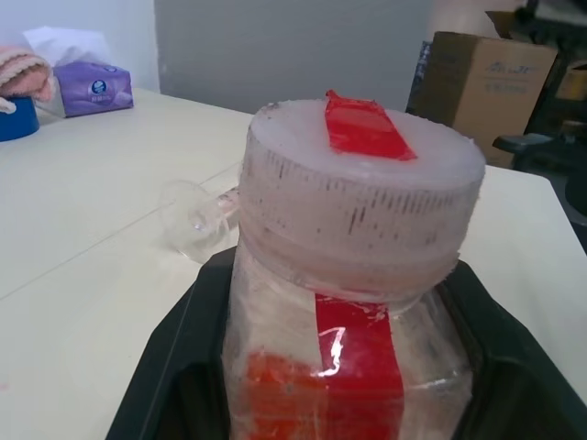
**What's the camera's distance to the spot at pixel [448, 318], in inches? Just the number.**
2.6

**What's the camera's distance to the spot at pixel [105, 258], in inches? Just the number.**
10.9

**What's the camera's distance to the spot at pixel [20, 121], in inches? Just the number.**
18.3

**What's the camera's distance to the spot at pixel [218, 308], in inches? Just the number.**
2.6

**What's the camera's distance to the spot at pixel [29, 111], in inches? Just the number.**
18.9

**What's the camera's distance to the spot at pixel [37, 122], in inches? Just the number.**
19.8

